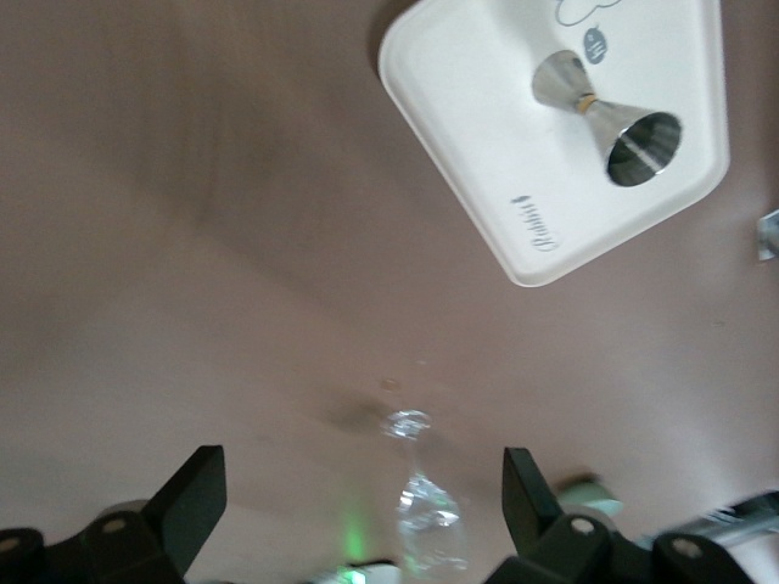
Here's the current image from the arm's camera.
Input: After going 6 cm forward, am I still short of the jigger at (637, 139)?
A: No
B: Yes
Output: B: Yes
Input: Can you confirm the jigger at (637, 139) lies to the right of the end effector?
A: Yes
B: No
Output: A: Yes
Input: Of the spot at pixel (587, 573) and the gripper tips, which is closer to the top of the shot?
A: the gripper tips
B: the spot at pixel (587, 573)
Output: A: the gripper tips
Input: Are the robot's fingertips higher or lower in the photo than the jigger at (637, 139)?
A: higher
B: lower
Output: B: lower
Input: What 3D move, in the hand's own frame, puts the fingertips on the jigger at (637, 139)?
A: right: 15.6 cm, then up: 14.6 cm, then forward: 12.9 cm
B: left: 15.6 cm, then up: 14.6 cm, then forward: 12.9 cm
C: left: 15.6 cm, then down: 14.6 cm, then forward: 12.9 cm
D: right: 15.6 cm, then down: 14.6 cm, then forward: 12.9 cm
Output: A: right: 15.6 cm, then up: 14.6 cm, then forward: 12.9 cm
